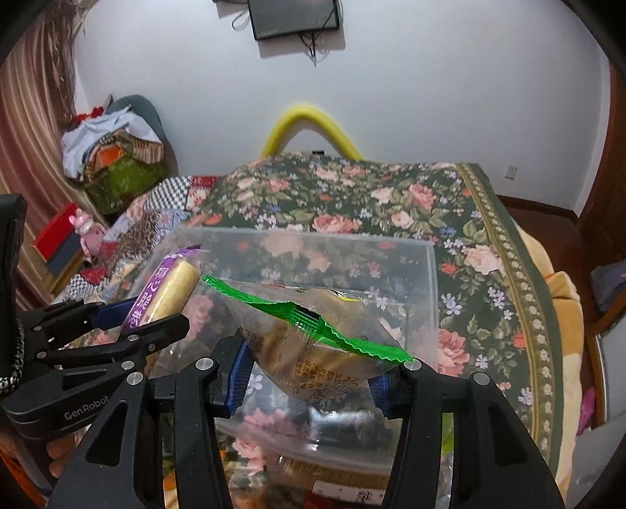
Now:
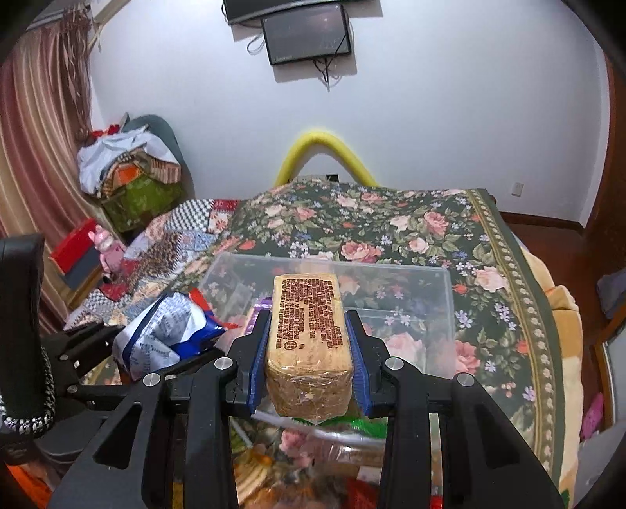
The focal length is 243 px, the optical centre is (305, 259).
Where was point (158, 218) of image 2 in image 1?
[138, 198]
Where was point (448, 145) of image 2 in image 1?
[440, 123]
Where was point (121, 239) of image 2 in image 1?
[105, 222]
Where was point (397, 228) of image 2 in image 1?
[378, 201]
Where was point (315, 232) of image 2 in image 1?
[286, 205]
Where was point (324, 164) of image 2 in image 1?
[309, 140]
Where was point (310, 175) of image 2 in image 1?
[296, 152]
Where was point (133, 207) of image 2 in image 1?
[116, 189]
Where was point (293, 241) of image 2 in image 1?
[260, 213]
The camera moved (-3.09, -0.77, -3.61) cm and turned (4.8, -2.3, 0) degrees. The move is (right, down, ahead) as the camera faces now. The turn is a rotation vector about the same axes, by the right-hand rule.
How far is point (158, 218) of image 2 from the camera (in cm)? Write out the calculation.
Match in image 1: (138, 198)
Lens distortion: too large to triangulate
Estimated depth ≈ 94.6 cm
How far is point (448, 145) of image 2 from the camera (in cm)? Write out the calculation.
Match in image 1: (440, 123)
Lens distortion: too large to triangulate
Estimated depth ≈ 103.2 cm
